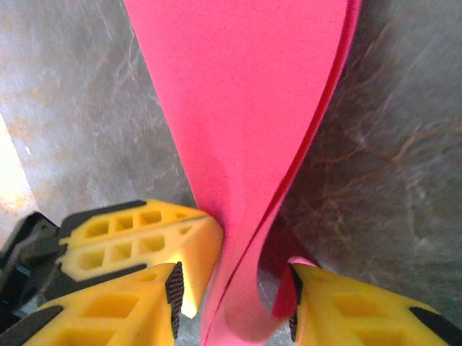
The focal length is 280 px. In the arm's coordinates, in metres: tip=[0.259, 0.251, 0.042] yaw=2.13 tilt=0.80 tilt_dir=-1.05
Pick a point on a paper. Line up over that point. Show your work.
Paper: pixel (238, 108)
Going straight down, the gripper lands at: (281, 242)
Offset right in the image: about -0.021 m
Offset up in the image: about 0.050 m
Image right, in the arm's axes = (cos(yaw), sin(yaw)) = (cos(2.13), sin(2.13)) = (-0.531, 0.848)
Image up, in the arm's axes = (-sin(yaw), cos(yaw)) = (-0.848, -0.531)
Move = offset right * image right + offset up * image up = -0.021 * (-0.531, 0.848) + 0.050 * (-0.848, -0.531) = (-0.031, -0.044) m
Goal = tip + move = (0.259, 0.251) + (-0.031, -0.044) = (0.228, 0.207) m
Length of the move = sqrt((-0.031)^2 + (-0.044)^2) = 0.054 m
Already lined up (within 0.02 m)? 0.054 >= 0.02, so no
